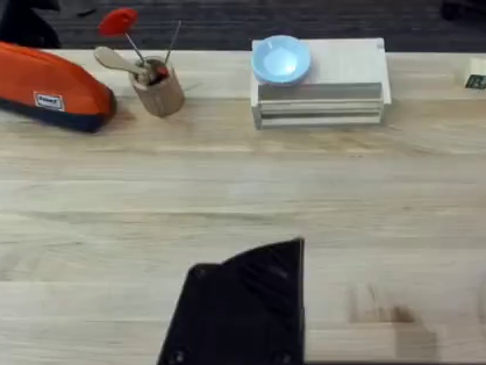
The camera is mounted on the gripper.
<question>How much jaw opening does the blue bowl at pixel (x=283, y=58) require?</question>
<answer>7.9 cm</answer>
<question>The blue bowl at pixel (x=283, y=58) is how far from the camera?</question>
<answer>57.0 cm</answer>
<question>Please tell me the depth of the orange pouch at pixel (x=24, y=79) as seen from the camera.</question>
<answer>55.0 cm</answer>
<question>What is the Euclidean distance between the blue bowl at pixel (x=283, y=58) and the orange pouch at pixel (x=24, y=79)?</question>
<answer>33.7 cm</answer>
